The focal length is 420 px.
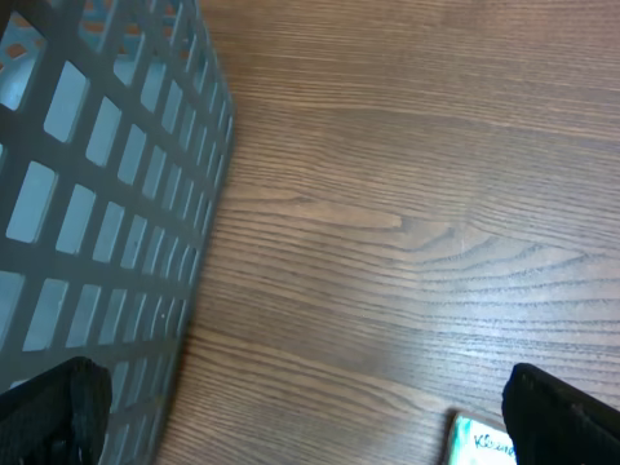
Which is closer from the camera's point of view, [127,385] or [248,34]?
[127,385]

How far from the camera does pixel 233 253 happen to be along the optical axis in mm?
341

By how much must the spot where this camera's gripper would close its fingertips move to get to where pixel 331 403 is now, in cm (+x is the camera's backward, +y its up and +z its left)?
(-21.0, -9.1, -1.8)

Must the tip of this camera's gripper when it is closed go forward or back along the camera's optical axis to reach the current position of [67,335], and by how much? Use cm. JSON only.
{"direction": "forward", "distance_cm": 7.6}

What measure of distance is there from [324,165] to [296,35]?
13.1 cm

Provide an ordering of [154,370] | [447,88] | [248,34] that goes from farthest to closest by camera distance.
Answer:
[248,34] → [447,88] → [154,370]

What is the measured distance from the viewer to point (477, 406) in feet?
0.956

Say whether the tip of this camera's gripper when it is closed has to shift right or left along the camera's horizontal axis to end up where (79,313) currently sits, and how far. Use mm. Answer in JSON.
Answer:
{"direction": "left", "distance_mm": 96}

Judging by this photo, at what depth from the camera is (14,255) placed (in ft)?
0.450

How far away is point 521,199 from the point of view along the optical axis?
1.044ft

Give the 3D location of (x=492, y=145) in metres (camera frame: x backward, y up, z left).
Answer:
(-0.331, 0.068, -0.143)

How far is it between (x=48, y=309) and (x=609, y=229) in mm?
350

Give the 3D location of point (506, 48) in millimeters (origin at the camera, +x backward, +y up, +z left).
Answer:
(-347, 152, -162)

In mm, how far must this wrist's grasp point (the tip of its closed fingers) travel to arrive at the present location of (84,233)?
125

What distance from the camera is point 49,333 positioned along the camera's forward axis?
6.32 inches

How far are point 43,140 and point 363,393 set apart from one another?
0.256 meters

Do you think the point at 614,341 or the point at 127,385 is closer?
the point at 127,385

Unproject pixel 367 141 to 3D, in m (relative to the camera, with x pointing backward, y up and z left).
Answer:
(-0.347, 0.075, -0.047)

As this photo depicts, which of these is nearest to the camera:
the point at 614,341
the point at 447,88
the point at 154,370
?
the point at 154,370

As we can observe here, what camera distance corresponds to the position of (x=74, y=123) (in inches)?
6.08

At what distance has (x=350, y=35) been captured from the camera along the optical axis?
372 millimetres

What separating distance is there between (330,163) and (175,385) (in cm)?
21.6

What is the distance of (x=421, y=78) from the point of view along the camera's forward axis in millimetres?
353

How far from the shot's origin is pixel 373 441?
29.6 centimetres

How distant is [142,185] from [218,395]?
0.181 metres

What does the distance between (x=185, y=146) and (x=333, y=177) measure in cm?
12.8

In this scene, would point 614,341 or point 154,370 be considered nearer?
point 154,370
